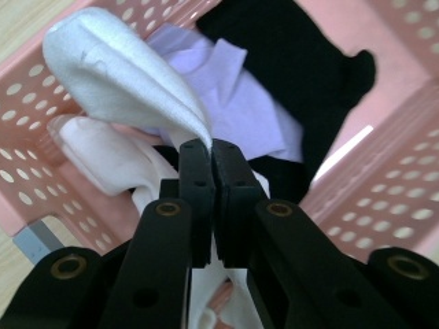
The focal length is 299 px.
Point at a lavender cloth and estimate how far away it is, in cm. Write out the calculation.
Pixel: (239, 103)
Opposite edges: (184, 30), (276, 156)
Span in pixels = √((276 − 184)² + (156 − 30)²) = 156 px
True span ≈ 11.7 cm
Distance from the camera = focal length × true span / span in pixels = 299 × 11.7 / 156 = 22.4 cm
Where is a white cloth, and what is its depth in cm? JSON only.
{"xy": [115, 69], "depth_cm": 11.6}
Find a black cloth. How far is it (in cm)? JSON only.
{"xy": [294, 55], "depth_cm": 21.9}
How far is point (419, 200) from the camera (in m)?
0.176
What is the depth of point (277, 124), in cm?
21.6
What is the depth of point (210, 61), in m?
0.213
